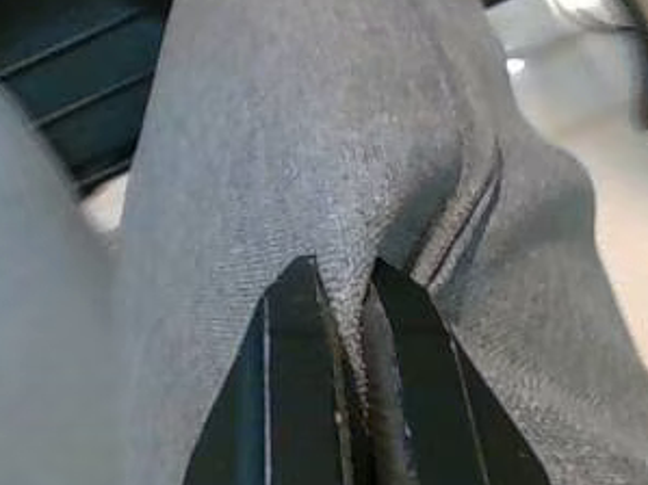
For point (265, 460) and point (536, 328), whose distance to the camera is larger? Point (536, 328)
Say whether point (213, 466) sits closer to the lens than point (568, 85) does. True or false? True
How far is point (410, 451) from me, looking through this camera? About 3 in
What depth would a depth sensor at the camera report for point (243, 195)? About 6 in
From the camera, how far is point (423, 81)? About 6 in
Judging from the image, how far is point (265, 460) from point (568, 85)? About 37 in
